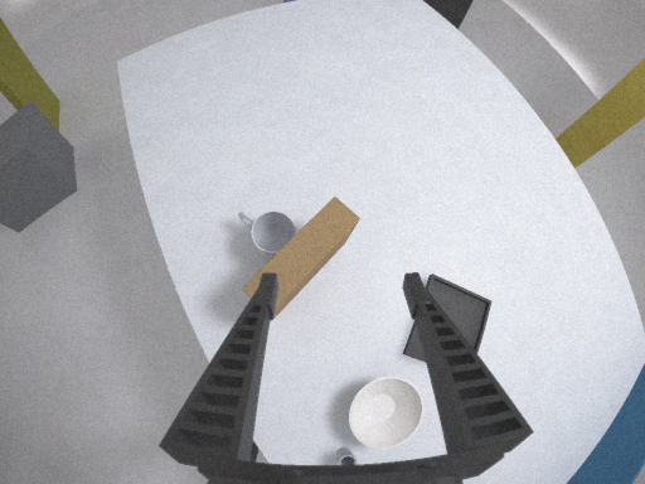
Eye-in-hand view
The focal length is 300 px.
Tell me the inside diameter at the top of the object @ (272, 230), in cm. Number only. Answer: 6.7
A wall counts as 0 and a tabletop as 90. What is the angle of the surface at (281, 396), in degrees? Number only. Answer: 90
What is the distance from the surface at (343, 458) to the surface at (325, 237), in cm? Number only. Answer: 36.3
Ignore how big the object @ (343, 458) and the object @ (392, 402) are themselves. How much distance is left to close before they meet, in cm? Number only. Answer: 2.8
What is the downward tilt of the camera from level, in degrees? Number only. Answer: 72
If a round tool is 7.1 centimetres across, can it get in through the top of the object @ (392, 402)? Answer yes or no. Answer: Yes
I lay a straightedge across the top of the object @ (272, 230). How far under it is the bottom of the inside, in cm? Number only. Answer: 6.9
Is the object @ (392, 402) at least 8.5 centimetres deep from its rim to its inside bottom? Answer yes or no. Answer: No
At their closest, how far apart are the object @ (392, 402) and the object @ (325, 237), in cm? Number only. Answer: 18.3
